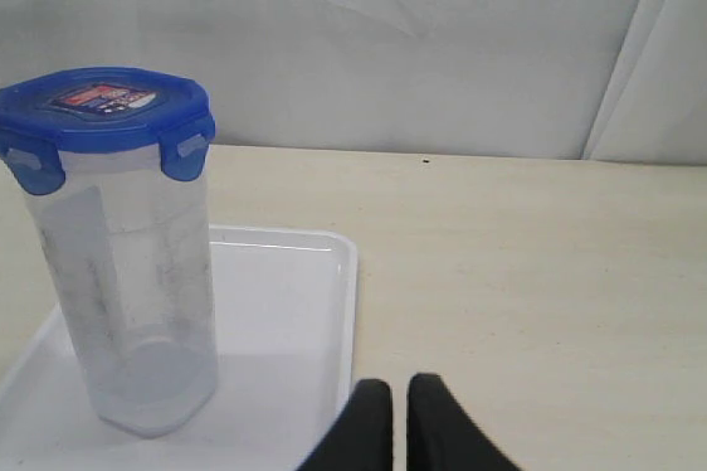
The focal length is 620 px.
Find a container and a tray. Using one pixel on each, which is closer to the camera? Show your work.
Container: at (131, 289), depth ≈ 28.2 cm
Tray: at (288, 379), depth ≈ 39.1 cm
Depths: 28.2 < 39.1
Closer: container
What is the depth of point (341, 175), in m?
0.642
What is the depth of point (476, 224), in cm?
57.4
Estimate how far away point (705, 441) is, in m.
0.370
